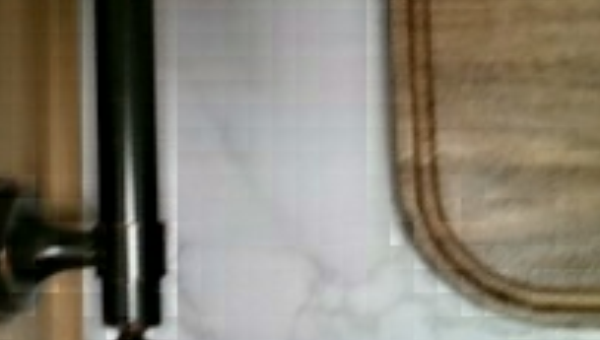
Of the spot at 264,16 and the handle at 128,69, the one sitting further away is the spot at 264,16.
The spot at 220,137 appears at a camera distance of 39 cm.
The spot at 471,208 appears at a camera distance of 37 cm.
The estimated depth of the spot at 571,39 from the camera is 37 cm.
